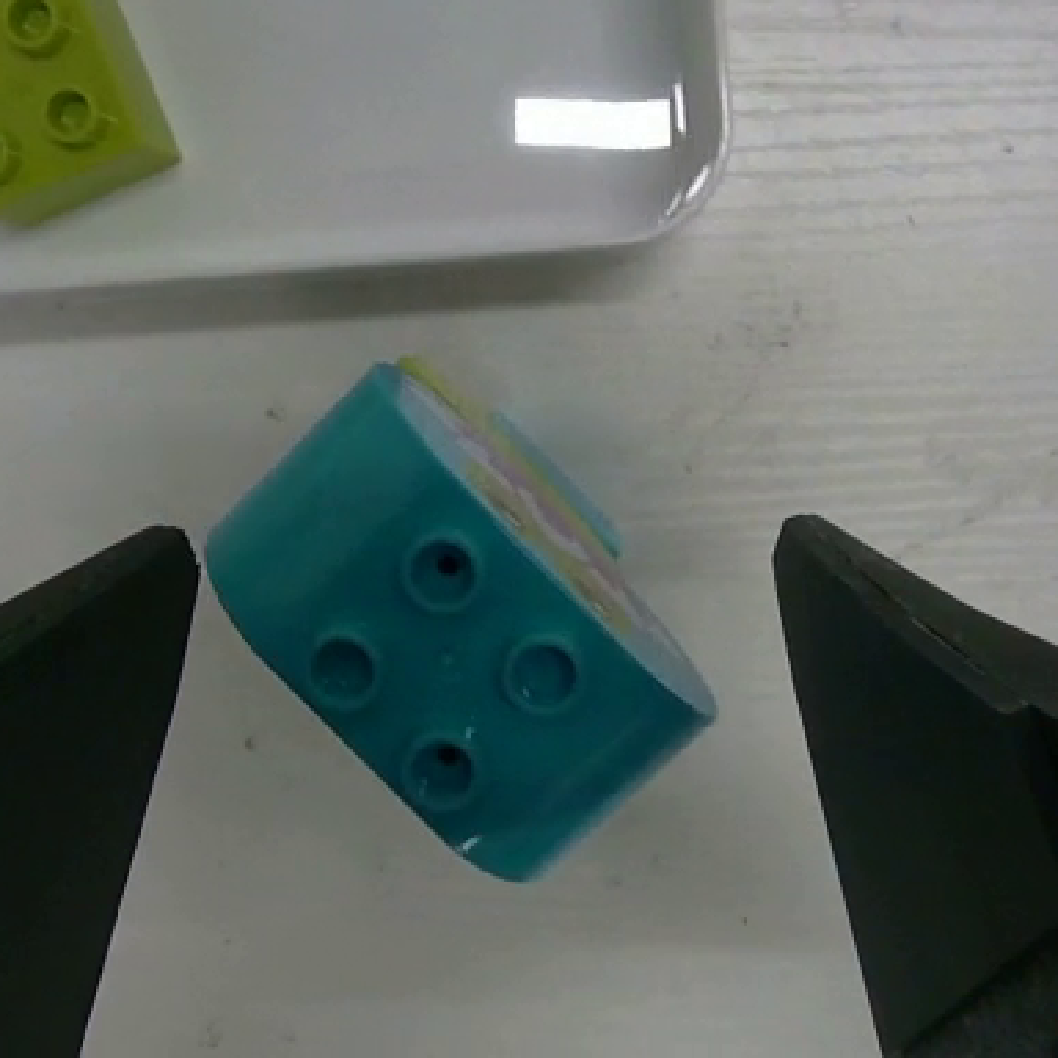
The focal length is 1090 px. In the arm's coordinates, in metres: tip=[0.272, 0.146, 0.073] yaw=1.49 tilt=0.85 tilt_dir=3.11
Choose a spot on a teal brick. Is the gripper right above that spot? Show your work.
Teal brick: at (461, 659)
Going straight down, the gripper lands at: (482, 545)
Error right in the picture ≈ 0.001 m
Error up in the picture ≈ -0.008 m
Picture right, in the arm's axes = (cos(yaw), sin(yaw)) = (cos(1.49), sin(1.49)) = (0.081, 0.997)
Picture up, in the arm's axes = (-sin(yaw), cos(yaw)) = (-0.997, 0.081)
Move = error right × picture right + error up × picture up = 0.001 × (0.081, 0.997) + (-0.008) × (-0.997, 0.081) = (0.008, 0.000) m
Goal = tip + move = (0.272, 0.146) + (0.008, 0.000) = (0.280, 0.146) m
Length of the move = √(0.008² + 0.000²) = 0.008 m
Lined up (within 0.02 m)? 0.008 < 0.02, so yes
